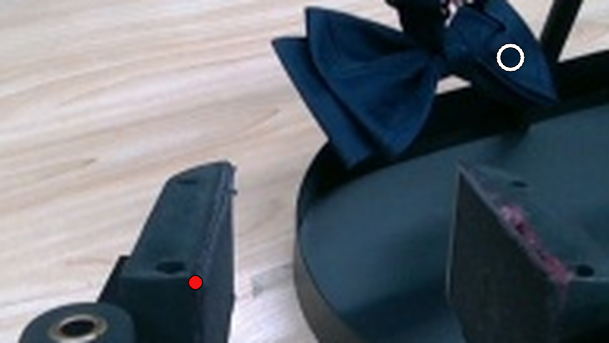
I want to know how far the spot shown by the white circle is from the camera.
251 millimetres

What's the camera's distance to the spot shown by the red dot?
73 millimetres

